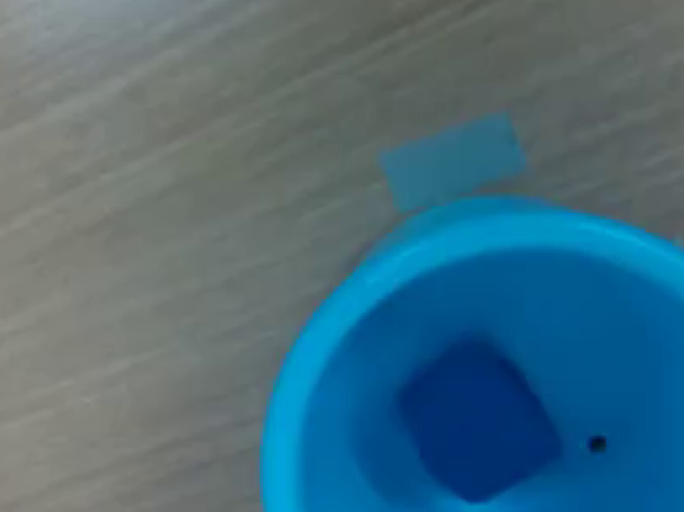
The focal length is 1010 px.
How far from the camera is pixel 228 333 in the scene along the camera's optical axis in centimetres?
26.5

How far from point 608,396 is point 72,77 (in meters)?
0.156

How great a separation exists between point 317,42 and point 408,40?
0.073ft

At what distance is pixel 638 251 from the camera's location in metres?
0.182

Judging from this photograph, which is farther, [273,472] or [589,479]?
[589,479]

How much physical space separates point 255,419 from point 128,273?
2.01 inches

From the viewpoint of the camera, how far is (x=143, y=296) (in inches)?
10.41

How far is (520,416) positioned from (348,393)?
4.6cm

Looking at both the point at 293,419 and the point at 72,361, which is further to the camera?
the point at 72,361

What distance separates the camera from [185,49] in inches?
9.80

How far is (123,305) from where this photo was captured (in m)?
0.265

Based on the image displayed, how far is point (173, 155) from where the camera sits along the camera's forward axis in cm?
25.5

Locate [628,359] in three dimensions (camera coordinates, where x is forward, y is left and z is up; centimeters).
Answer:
(25.1, -7.0, -2.5)

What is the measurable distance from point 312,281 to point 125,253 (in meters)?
0.049

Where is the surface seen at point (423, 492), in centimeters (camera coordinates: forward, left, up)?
(26.3, -2.1, -6.1)

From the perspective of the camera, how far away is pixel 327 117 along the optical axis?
0.251 meters

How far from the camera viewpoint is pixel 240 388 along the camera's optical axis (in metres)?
0.269

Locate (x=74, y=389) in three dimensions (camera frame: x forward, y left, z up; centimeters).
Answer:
(27.1, 7.1, -3.5)

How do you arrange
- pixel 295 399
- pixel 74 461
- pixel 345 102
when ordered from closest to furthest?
pixel 295 399 → pixel 345 102 → pixel 74 461

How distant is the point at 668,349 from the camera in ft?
0.762

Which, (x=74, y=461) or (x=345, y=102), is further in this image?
(x=74, y=461)

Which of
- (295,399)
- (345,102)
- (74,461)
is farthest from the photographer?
(74,461)

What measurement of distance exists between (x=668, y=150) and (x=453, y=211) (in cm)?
5.6
